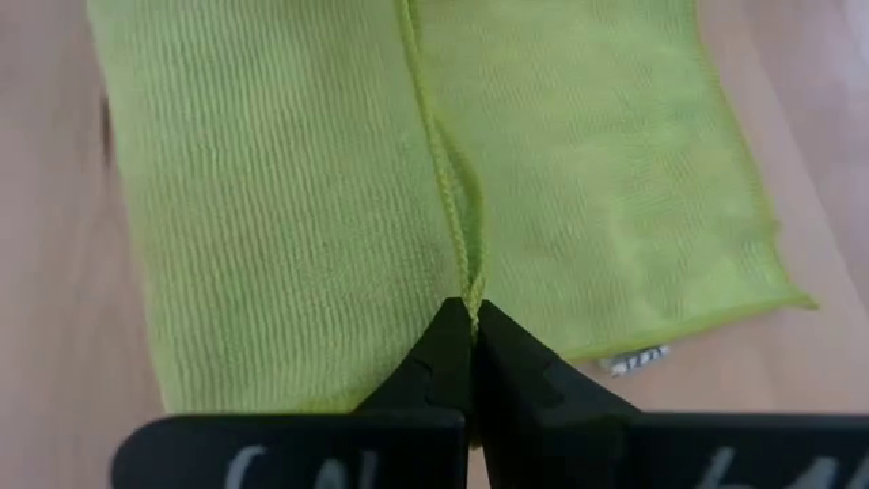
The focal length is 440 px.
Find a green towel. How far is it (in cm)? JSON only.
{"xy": [340, 124], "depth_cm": 13.4}
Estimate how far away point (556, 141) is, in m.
0.15
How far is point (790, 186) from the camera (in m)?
0.16
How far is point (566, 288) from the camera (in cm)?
14.1
